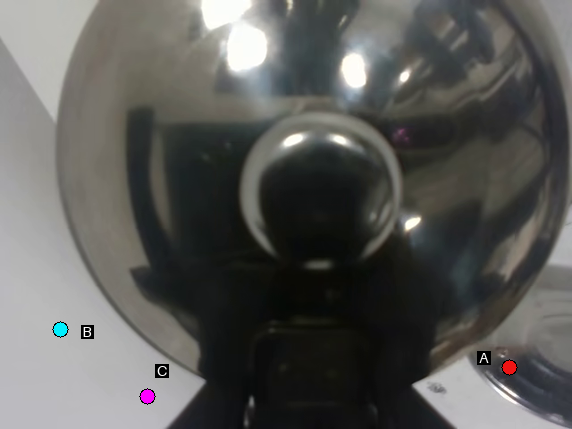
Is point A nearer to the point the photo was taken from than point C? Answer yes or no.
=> yes
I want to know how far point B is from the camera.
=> 40.5 cm
